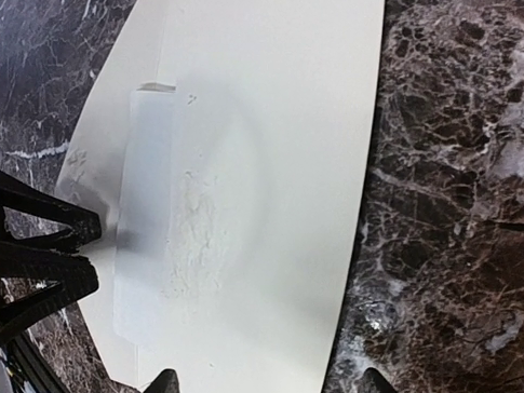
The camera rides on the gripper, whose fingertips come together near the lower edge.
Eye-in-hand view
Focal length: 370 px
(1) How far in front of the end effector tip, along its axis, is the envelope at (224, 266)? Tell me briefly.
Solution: About 0.056 metres.
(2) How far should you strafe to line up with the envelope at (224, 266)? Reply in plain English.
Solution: 0.018 metres to the left to line up with the envelope at (224, 266).
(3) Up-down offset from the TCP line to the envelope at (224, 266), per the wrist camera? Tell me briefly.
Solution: The envelope at (224, 266) is 0.002 metres up.
